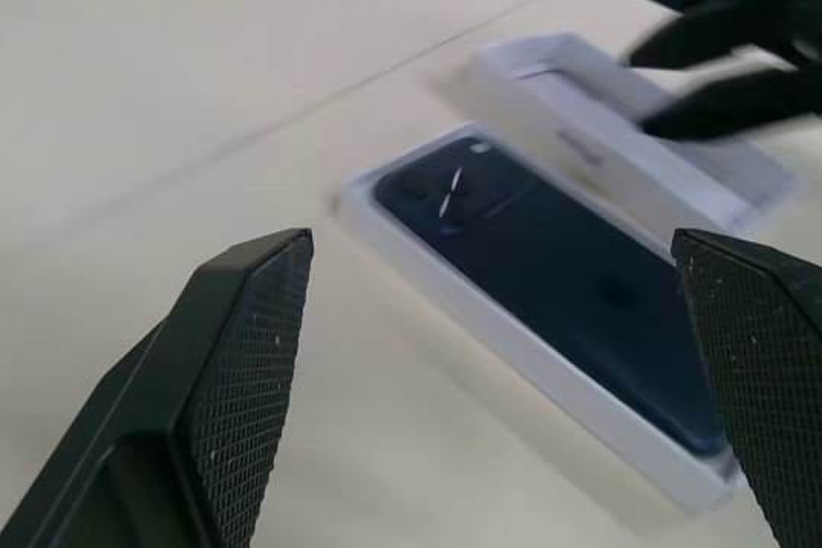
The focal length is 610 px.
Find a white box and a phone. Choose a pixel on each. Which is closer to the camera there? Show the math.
White box: at (567, 92), depth: about 39.2 cm
Phone: at (590, 288), depth: about 24.1 cm
Depths: 24.1 < 39.2
Closer: phone
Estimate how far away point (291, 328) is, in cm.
9.2
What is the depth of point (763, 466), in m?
0.075
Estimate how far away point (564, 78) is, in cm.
40.7
